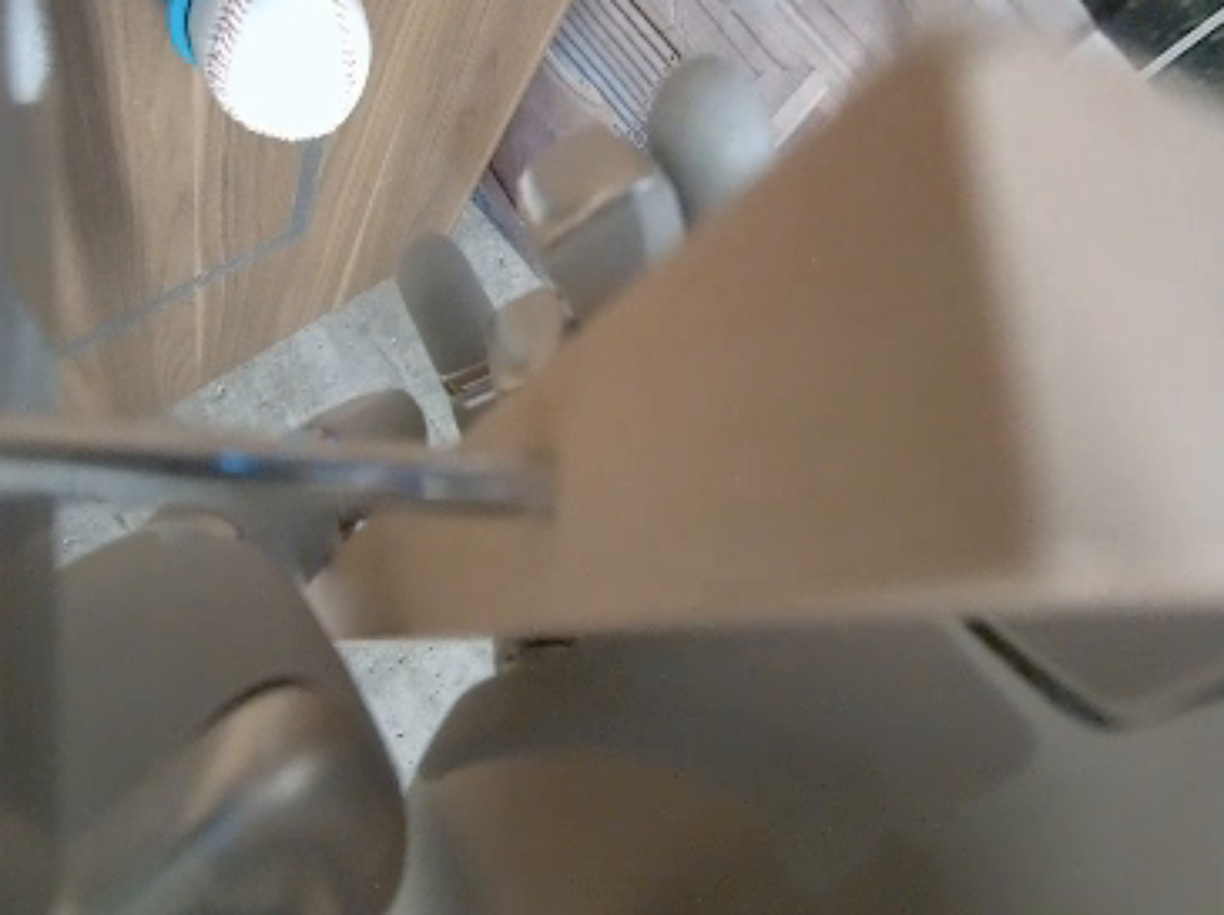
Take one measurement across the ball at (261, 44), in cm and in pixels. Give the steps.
True span ≈ 6.5 cm
Edge pixels: (204, 64), (363, 11)
Span in the image = √((363 - 204)² + (64 - 11)²) = 168 px
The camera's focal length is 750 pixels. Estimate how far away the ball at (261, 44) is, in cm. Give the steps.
Depth = focal length · true span / span in the image = 750 · 6.5 / 168 = 29.0 cm
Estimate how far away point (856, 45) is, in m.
0.524
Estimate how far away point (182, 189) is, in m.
0.470
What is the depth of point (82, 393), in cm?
60.4
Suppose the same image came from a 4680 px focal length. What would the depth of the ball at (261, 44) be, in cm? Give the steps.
Depth = focal length · true span / span in the image = 4680 · 6.5 / 168 = 181.1 cm
